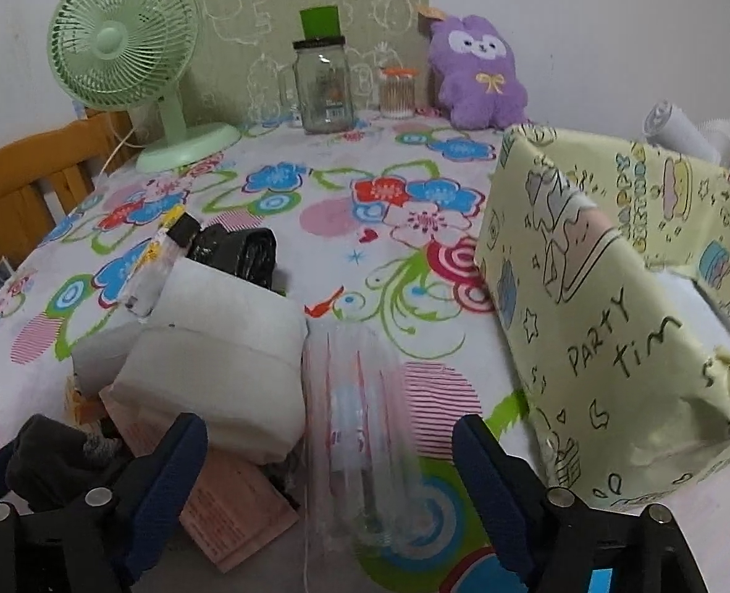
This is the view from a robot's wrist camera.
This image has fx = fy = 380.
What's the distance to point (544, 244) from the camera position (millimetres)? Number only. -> 130
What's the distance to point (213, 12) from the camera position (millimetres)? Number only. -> 468
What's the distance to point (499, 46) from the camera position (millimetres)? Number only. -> 464
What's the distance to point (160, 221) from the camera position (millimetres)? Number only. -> 338
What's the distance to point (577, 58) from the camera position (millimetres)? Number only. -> 530
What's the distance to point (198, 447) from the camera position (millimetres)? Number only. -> 98
